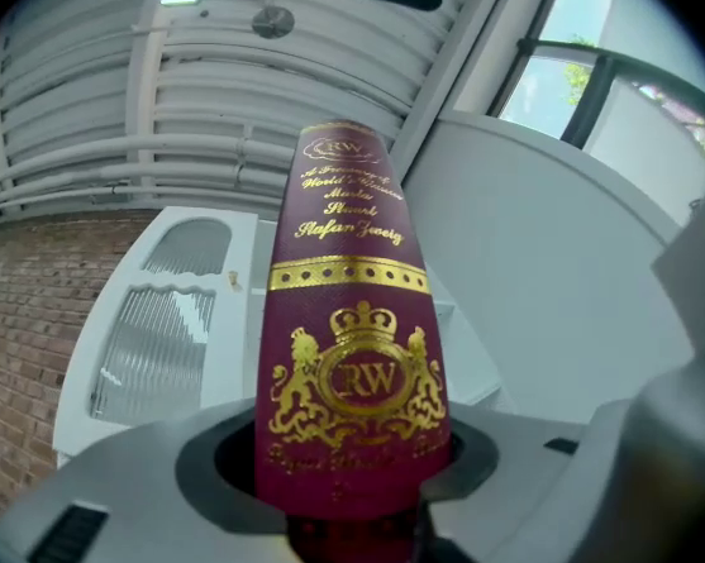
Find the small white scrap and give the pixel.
Not in view.

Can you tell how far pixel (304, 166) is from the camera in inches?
3.3

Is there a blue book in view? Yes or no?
No.

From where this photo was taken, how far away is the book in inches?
2.0

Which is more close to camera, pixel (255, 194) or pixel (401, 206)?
pixel (401, 206)

